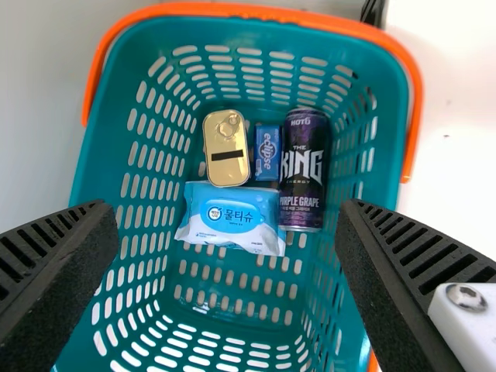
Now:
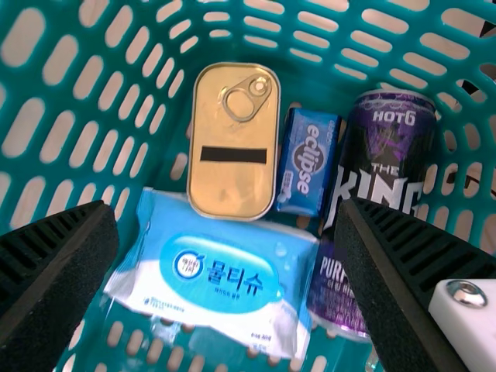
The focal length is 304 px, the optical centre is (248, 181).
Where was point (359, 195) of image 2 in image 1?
[291, 163]
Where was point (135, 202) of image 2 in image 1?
[182, 190]
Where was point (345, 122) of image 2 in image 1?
[283, 128]
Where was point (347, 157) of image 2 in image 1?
[284, 146]
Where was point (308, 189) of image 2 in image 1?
[270, 166]
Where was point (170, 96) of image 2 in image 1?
[191, 132]
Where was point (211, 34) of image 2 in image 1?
[206, 98]
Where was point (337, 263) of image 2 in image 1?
[285, 197]
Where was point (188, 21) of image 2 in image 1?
[194, 95]
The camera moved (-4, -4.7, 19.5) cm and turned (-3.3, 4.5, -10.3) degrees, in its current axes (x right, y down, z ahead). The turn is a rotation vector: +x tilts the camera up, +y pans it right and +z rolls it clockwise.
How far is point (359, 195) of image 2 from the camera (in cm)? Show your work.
In image 1: (291, 163)
Lens distortion: small
Corrected for the turn = (291, 163) rotated by (3.3, -4.5, 10.3) degrees = (271, 151)
Shift in x = 271 − 359 = -88 px
Pixels from centre = 271 − 248 = 23 px
Depth = (focal length × move right − pixels from centre × move ahead) ÷ shift = (304 × (-4) − 23 × 19.5) ÷ (-88) = (-1216 − 448.5) ÷ (-88) = -1664.5 ÷ (-88) = 18.9 cm
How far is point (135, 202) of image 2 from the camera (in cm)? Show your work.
In image 1: (182, 190)
Lens distortion: small
Corrected for the turn = (182, 190) rotated by (3.3, -4.5, 10.3) degrees = (158, 158)
Shift in y = 158 − 202 = -44 px
Pixels from centre = 158 − 181 = -23 px
Depth = (focal length × move down − pixels from centre × move ahead) ÷ shift = (304 × (-4.7) − (-23) × 19.5) ÷ (-44) = (-1428.8 − (-448.5)) ÷ (-44) = -980.3 ÷ (-44) = 22.3 cm
